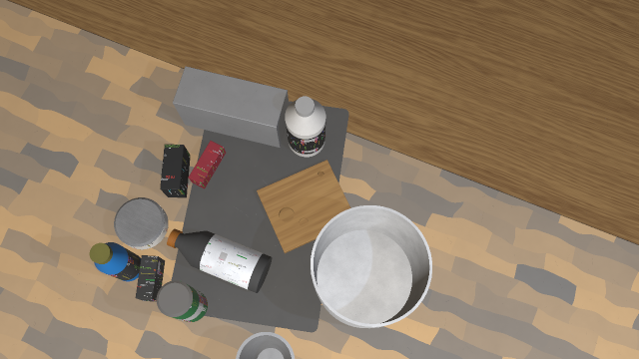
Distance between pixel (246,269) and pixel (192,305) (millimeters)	111 mm
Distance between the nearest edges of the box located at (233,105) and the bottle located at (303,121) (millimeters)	8 mm
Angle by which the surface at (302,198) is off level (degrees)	0°
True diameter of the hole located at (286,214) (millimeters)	26 mm
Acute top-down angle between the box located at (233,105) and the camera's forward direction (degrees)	76°
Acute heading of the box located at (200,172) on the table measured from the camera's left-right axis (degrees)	63°
